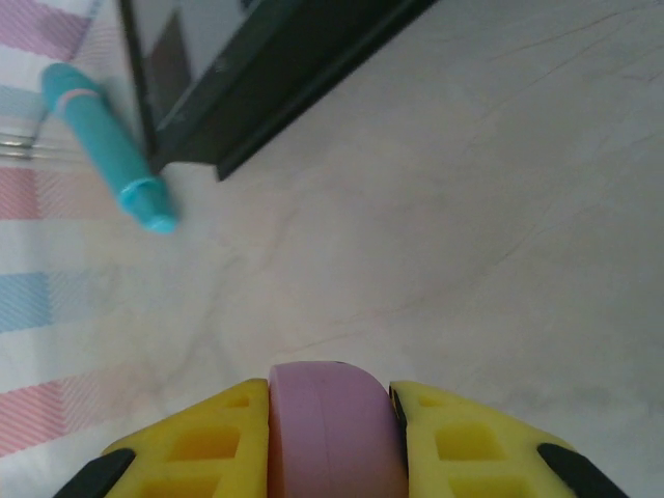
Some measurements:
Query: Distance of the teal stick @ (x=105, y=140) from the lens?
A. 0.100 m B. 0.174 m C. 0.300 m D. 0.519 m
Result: C. 0.300 m
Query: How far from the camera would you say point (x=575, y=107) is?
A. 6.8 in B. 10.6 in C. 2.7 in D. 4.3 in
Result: D. 4.3 in
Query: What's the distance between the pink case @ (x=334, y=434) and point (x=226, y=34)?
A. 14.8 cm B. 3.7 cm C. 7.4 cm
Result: A. 14.8 cm
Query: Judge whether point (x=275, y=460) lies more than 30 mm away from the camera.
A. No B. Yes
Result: B. Yes
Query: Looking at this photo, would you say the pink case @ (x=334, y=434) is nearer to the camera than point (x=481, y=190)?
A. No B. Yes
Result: B. Yes
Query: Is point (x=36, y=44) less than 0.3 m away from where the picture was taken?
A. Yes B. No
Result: B. No
